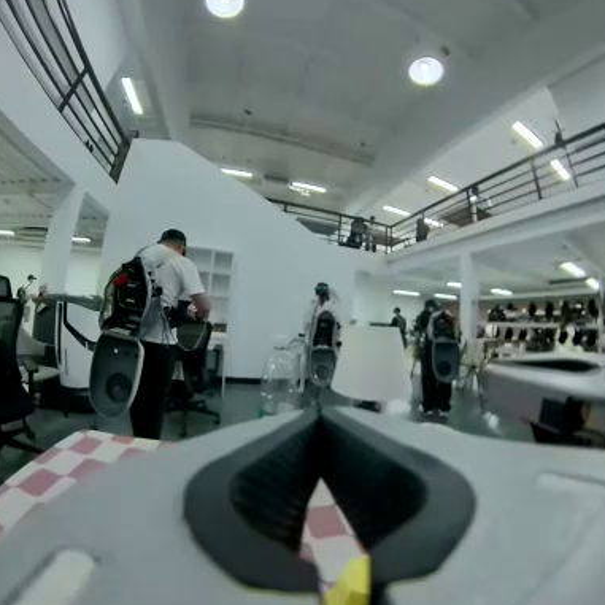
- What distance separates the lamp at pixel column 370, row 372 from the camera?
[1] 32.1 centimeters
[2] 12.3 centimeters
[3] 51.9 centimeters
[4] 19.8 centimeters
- 3
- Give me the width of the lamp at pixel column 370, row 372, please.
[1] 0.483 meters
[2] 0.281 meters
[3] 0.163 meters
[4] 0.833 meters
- 3
